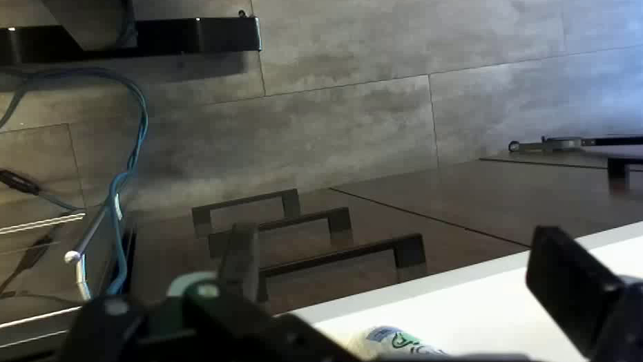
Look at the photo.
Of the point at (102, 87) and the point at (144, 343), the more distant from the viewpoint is the point at (102, 87).
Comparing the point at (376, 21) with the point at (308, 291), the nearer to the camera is the point at (308, 291).
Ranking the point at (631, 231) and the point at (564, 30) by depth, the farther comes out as the point at (564, 30).
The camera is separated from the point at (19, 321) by 40.9 centimetres.
